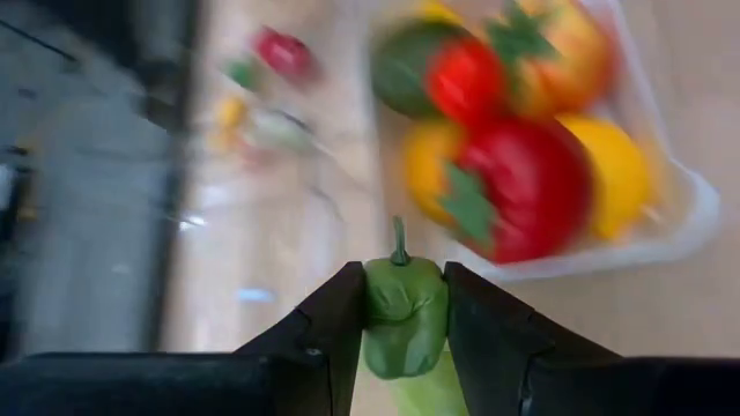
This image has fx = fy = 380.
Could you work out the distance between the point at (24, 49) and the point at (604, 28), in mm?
roughly 4222 mm
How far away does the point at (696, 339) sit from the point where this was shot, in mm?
It's about 187 mm away.
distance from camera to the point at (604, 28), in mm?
Around 192 mm.
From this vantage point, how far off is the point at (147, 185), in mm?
389 mm.
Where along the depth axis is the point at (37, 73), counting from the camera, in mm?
Its depth is about 2806 mm.
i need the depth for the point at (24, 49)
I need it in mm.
Its depth is about 2988 mm.
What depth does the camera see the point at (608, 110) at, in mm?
The depth is 212 mm.
